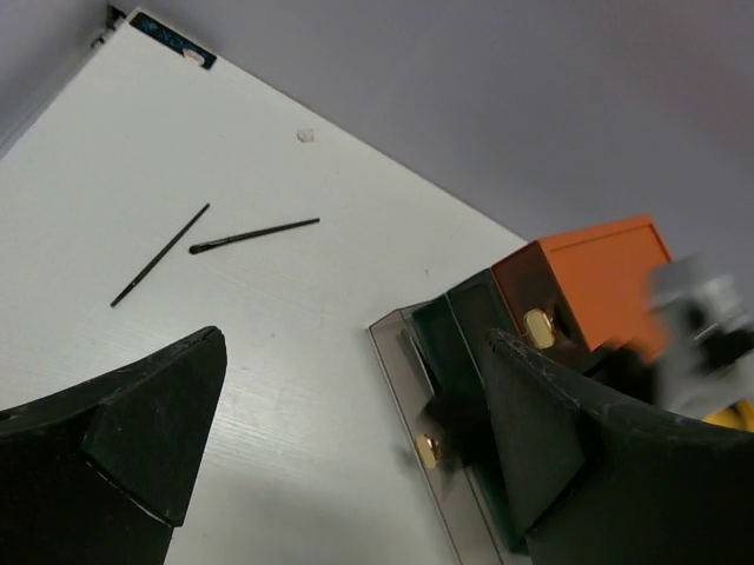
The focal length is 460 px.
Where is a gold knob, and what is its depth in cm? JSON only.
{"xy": [428, 447], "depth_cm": 51.9}
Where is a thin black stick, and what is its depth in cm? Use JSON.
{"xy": [150, 265], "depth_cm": 49.1}
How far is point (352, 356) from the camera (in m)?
0.573
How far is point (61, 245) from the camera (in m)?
0.458
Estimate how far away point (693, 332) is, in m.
0.182
